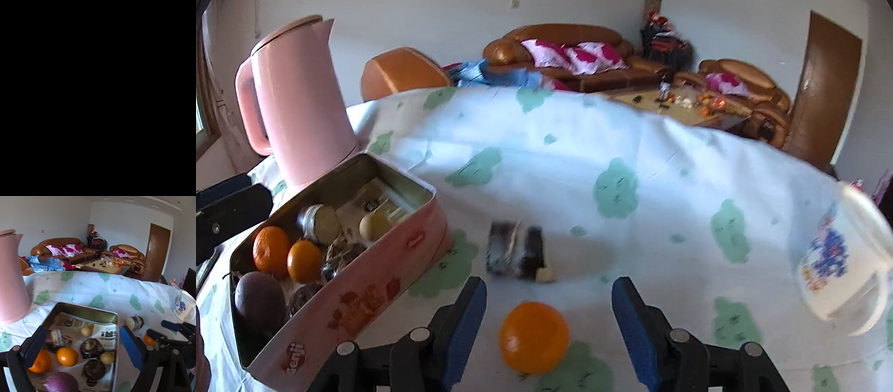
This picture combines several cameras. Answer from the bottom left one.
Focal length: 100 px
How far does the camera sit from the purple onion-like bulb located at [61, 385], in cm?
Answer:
8.3 cm
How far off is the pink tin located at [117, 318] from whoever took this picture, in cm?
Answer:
22.6 cm
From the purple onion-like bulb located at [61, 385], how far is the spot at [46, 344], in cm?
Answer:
9.5 cm
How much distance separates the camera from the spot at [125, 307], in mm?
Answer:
337 mm
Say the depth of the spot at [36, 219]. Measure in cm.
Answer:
172.4 cm
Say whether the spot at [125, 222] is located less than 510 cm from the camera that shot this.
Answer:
Yep
